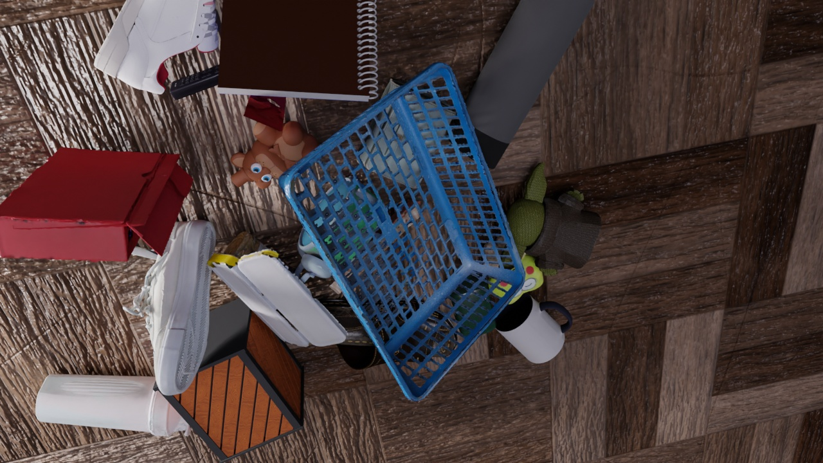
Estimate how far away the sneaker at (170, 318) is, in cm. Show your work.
Edge pixels: (180, 223), (166, 395)
Physical span across the line of sight ≈ 23.4 cm
Span in the image = √((180 − 166)² + (395 − 223)²) = 173 px
Focal length ≈ 590 px
Distance = focal length × physical span / span in the image = 590 × 23.4 / 173 = 79.8 cm
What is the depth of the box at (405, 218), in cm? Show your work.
Edge pixels: (333, 291), (416, 208)
Physical span across the line of sight ≈ 17.5 cm
Span in the image = √((416 − 333)² + (291 − 208)²) = 117 px
Distance = focal length × physical span / span in the image = 590 × 17.5 / 117 = 88.2 cm
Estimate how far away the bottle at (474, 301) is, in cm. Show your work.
Edge pixels: (492, 282), (456, 321)
Physical span across the line of sight ≈ 8.4 cm
Span in the image = √((492 − 456)² + (321 − 282)²) = 53 px
Distance = focal length × physical span / span in the image = 590 × 8.4 / 53 = 93.5 cm
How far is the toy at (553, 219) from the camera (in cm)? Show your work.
Edge pixels: (513, 202), (588, 259)
Physical span across the line of sight ≈ 14.3 cm
Span in the image = √((588 − 513)² + (259 − 202)²) = 94 px
Distance = focal length × physical span / span in the image = 590 × 14.3 / 94 = 89.8 cm
